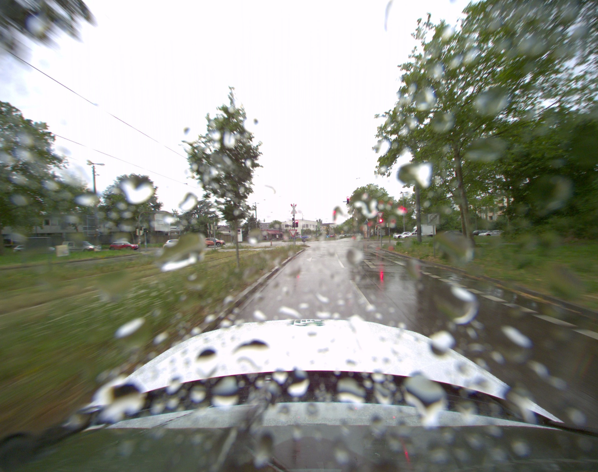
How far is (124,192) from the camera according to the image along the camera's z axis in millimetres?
48319

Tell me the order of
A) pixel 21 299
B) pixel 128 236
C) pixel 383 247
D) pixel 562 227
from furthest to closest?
pixel 128 236 > pixel 383 247 > pixel 562 227 > pixel 21 299

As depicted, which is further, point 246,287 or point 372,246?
point 372,246

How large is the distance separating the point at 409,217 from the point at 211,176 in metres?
55.5

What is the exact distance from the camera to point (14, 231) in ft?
159

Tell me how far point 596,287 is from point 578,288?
0.31 meters

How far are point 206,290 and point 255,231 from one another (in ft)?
212

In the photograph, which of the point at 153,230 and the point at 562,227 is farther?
the point at 153,230

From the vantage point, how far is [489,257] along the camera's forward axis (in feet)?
31.6

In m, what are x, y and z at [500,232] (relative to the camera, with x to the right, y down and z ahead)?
(18.91, -0.20, 21.47)

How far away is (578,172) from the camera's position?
50.6 ft

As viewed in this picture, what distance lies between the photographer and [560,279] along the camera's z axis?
5.91 metres

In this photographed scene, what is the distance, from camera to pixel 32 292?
6.47 m

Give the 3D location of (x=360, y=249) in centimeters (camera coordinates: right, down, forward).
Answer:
(593, 147, 2296)

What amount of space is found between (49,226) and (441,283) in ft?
278

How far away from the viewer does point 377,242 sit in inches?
1022

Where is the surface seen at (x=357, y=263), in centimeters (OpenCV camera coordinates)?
(293, 153, 1202)

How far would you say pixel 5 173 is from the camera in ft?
82.3

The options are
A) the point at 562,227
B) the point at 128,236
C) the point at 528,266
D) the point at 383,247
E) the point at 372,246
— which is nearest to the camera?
the point at 528,266

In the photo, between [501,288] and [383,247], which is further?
[383,247]

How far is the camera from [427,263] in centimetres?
1187

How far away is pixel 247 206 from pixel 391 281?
591cm

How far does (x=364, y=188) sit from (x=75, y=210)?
2394 inches
